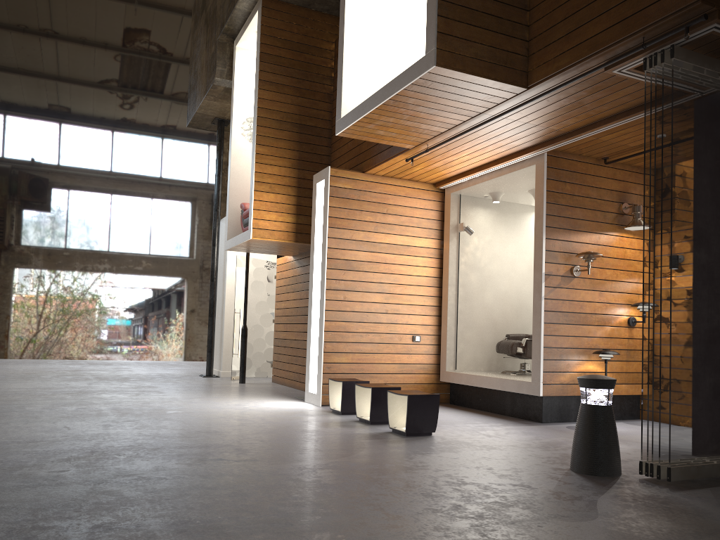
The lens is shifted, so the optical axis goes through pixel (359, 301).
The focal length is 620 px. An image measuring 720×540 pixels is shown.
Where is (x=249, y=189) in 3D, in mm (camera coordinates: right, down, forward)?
(-1829, -1844, 10286)

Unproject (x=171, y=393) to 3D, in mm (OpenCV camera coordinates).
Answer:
(-2675, 1312, 8856)

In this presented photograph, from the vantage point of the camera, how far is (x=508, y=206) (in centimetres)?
903

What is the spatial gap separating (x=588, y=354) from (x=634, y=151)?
2.33 metres

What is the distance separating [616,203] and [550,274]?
4.42 feet

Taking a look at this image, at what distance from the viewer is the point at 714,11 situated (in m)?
3.96

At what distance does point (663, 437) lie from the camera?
4.22 metres

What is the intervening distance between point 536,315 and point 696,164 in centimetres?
281

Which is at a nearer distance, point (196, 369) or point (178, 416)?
point (178, 416)

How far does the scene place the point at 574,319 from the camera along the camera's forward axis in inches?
277

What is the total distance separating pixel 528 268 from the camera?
9.14 m

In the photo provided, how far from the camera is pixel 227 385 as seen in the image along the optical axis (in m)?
10.4

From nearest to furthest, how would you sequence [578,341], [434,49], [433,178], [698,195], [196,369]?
[698,195] → [434,49] → [578,341] → [433,178] → [196,369]

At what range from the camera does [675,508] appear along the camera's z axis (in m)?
3.57

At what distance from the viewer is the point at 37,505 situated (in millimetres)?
3198

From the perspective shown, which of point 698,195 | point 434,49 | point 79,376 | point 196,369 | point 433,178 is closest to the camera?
point 698,195

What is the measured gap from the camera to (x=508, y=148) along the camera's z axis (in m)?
6.98

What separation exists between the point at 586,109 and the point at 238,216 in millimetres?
6062

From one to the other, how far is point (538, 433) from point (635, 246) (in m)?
2.79

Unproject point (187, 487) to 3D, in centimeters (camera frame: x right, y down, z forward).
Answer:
(-101, 109, 365)

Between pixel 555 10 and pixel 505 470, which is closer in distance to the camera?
pixel 505 470

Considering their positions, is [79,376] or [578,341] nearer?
[578,341]

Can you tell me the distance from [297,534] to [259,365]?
9402 millimetres
